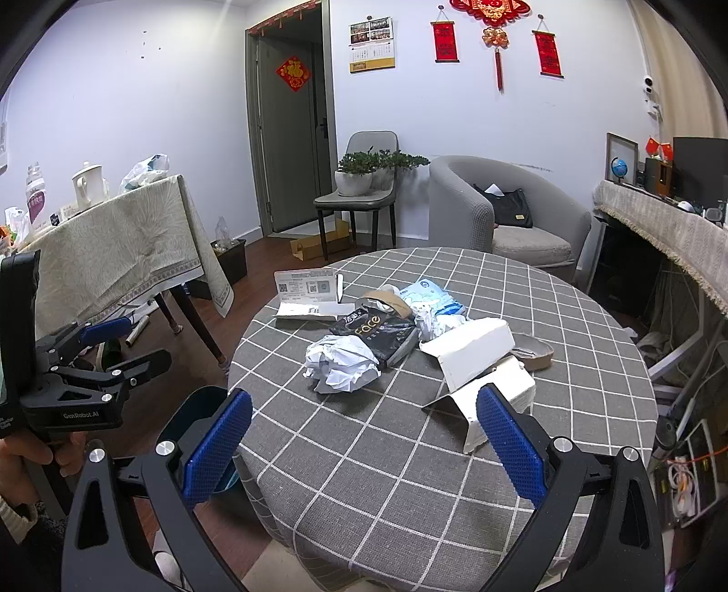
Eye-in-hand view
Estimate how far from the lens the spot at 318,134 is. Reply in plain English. The camera depth at the spot at 318,134 is 2421mm.
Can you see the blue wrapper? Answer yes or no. Yes
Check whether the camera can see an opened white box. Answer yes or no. Yes
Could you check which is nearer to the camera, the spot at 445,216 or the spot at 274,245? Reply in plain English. Of the spot at 445,216 and the spot at 274,245, the shallower in depth is the spot at 445,216.
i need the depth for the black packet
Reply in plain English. Measured from the camera, the black packet is 263mm away.
